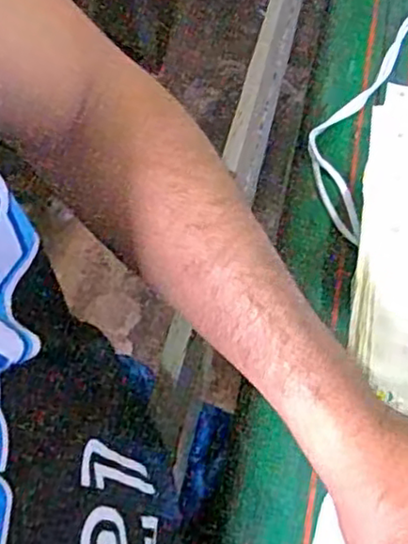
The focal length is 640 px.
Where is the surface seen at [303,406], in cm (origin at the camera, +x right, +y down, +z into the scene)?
(5.0, 6.4, 32.8)

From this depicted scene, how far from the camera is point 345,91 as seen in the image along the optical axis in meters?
0.604

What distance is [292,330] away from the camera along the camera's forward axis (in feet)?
1.108

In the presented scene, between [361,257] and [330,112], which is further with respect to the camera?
[330,112]

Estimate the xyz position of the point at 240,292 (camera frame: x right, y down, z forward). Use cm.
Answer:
(2.0, 0.9, 34.4)

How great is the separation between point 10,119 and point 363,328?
27.4cm

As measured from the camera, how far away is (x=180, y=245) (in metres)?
0.350

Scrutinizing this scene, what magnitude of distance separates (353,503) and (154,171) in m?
0.188

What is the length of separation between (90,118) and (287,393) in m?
0.169

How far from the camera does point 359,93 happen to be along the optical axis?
604mm

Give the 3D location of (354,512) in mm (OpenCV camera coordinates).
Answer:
(71, 108, 313)

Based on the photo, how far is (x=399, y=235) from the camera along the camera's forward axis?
0.487 metres

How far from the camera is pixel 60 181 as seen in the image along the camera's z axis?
1.101ft

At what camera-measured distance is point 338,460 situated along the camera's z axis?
0.318 meters

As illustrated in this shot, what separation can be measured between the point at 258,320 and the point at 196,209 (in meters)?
0.067

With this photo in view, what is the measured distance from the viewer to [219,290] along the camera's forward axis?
0.349 metres

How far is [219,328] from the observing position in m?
0.356

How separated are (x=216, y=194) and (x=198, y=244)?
0.103 ft

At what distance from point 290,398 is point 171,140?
0.149 meters

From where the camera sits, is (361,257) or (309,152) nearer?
(361,257)
